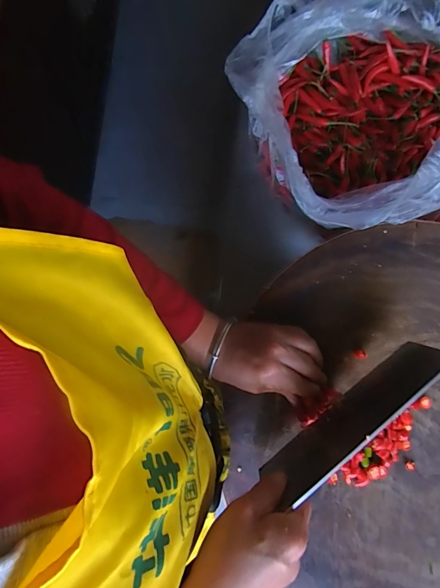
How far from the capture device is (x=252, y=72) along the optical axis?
0.459 metres

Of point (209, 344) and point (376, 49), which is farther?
point (376, 49)

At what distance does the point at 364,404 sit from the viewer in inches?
12.92

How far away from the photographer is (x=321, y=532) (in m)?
0.366

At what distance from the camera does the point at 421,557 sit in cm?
35.6

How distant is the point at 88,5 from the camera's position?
1421 mm

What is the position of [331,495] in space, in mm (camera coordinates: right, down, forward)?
(122, 215, 373)

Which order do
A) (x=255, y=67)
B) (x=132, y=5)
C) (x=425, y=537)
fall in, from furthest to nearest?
(x=132, y=5), (x=255, y=67), (x=425, y=537)

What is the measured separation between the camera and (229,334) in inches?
14.59

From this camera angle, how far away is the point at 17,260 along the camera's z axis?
0.181 meters

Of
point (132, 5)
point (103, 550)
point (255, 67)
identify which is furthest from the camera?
point (132, 5)

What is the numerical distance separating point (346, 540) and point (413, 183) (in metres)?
0.388

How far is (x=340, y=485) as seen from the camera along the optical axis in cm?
37.3

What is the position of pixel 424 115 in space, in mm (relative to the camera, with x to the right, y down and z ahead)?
(293, -254, 473)

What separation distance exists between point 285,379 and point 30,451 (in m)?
0.235

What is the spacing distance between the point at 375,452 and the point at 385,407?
0.109 meters

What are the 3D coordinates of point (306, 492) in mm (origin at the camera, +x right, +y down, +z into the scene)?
(71, 159, 282)

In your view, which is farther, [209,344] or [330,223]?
[330,223]

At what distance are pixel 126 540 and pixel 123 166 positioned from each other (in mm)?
1820

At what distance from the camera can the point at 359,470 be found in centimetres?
36.8

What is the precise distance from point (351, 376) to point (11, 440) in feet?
1.100

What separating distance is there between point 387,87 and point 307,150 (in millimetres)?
145

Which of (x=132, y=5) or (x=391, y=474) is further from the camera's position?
(x=132, y=5)
